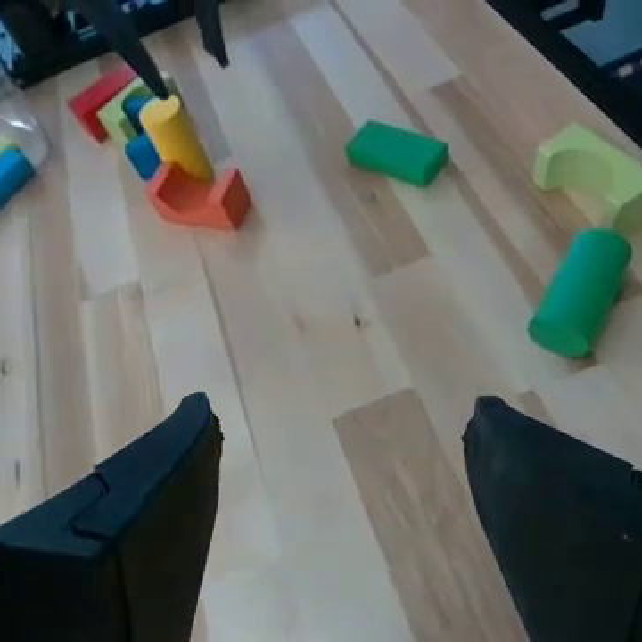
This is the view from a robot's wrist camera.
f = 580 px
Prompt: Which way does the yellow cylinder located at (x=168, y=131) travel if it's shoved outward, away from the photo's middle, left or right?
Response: left

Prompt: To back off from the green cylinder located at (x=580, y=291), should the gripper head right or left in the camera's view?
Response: left

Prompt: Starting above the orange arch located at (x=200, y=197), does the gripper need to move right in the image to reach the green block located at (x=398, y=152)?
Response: yes

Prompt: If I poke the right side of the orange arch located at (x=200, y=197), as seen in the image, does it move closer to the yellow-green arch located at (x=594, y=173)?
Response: no

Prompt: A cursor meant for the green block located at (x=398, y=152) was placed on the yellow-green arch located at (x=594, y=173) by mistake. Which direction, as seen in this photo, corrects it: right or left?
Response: left

